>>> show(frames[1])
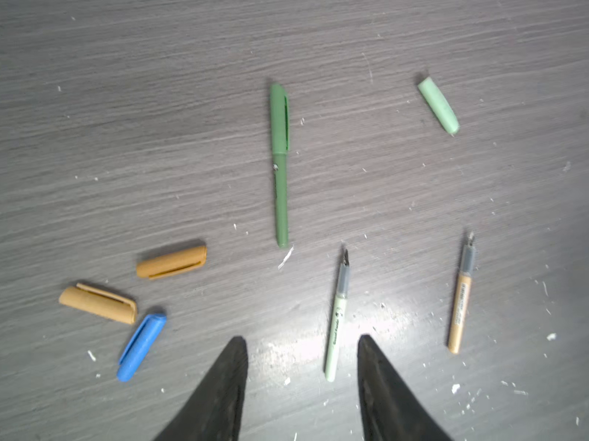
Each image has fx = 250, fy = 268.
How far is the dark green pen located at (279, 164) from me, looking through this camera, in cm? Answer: 22.5
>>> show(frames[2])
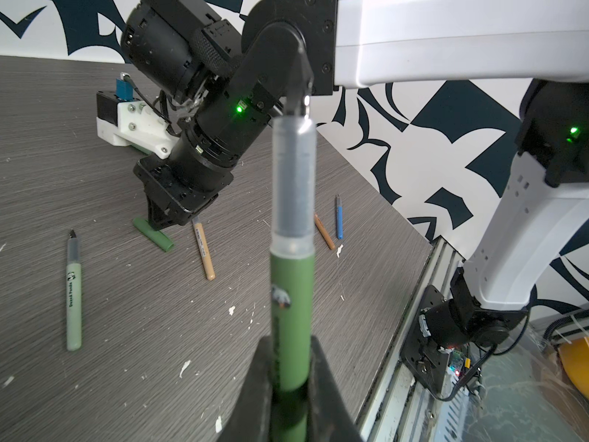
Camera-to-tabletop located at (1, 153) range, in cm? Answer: 28.7
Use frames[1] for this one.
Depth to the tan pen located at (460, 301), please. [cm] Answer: 26.5
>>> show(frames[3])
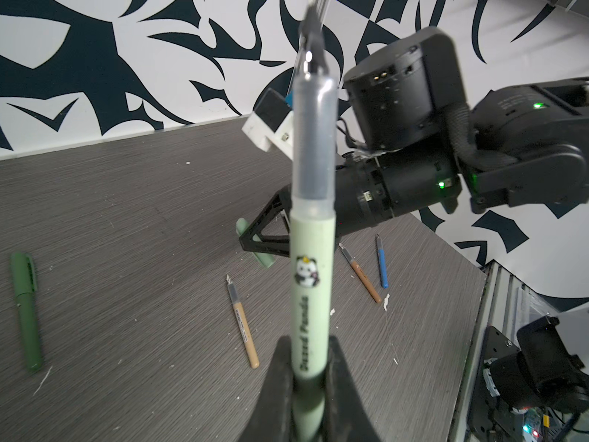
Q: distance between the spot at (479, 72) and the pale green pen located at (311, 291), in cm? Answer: 65.2
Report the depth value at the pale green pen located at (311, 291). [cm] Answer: 6.4
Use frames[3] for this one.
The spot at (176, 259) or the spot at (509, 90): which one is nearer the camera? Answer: spot at (509, 90)
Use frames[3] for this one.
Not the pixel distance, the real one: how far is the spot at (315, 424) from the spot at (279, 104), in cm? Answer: 21.2
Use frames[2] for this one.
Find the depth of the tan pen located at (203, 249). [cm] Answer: 33.3
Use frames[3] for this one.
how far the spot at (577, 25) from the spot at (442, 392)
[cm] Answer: 60.8
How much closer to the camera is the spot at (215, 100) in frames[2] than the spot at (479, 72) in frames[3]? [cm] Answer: 28.9
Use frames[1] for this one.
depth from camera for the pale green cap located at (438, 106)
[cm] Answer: 24.3
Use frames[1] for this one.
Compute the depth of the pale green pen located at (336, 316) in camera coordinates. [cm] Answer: 24.6
